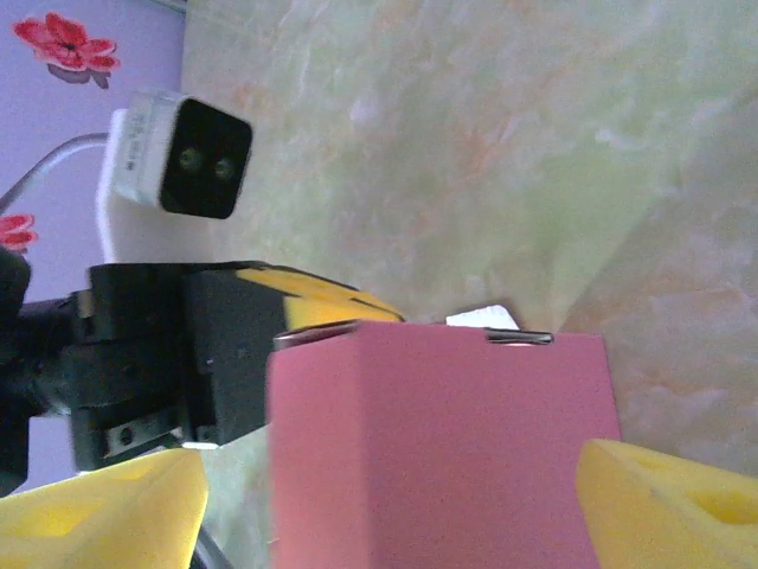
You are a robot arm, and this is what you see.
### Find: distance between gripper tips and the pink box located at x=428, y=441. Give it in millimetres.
approx 11 mm

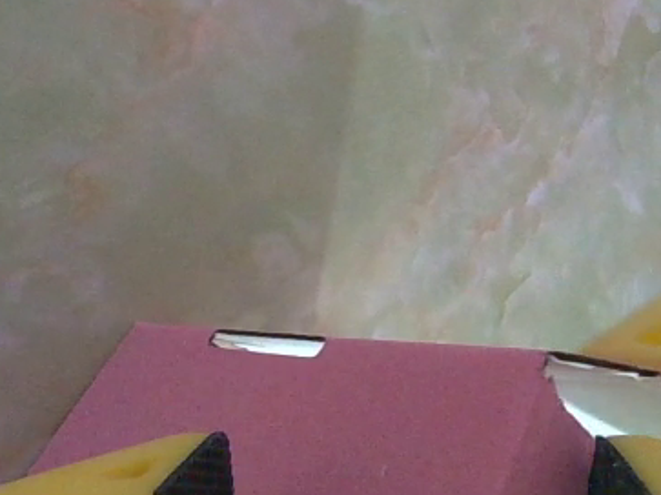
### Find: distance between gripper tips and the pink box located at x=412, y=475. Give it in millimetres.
approx 11 mm

